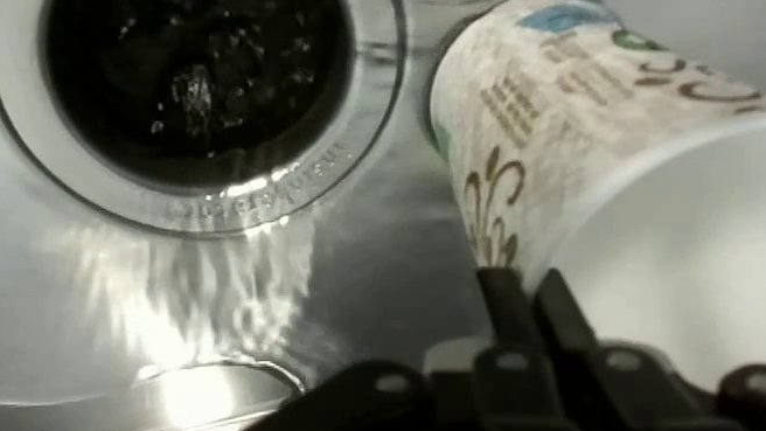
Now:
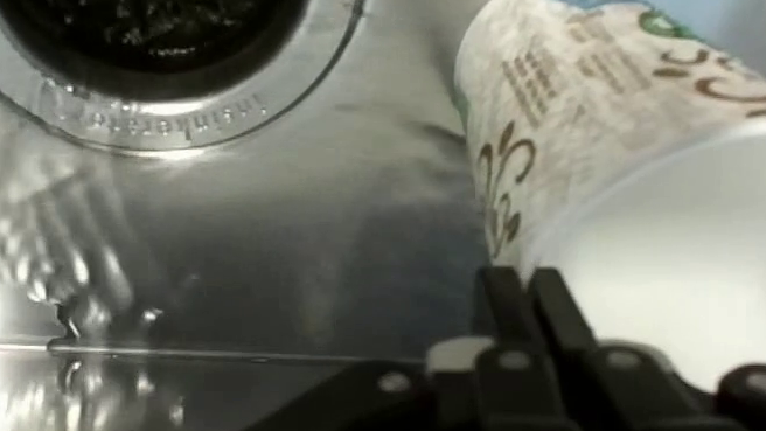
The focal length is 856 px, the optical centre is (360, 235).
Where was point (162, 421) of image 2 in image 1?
out of view
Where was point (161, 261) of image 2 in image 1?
[304, 317]
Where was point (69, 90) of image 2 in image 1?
[172, 193]
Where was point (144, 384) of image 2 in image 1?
out of view
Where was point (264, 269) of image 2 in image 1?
[400, 297]
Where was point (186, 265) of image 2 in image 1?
[328, 315]
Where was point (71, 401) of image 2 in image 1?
out of view
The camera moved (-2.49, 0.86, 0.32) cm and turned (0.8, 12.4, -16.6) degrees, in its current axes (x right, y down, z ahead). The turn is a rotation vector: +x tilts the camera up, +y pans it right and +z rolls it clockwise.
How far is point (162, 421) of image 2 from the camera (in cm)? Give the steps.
Same point in image 1: out of view, so can't triangulate
Depth by eye ≈ 29.5 cm
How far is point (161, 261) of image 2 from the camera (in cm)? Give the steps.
Same point in image 1: (304, 317)
Lens distortion: small
Without the rotation = (304, 317) rotated by (-0.8, -12.4, 16.6) degrees = (90, 285)
Disparity in x = 90 - 161 = -71 px
Pixels from centre = 90 - 360 = -270 px
Depth = (focal length × move right - pixels from centre × move ahead) / disparity = (856 × (-2.49) - (-270) × 0.32) / (-71) = (-2131.44 - (-86.4)) / (-71) = -2045.04 / (-71) = 28.8 cm
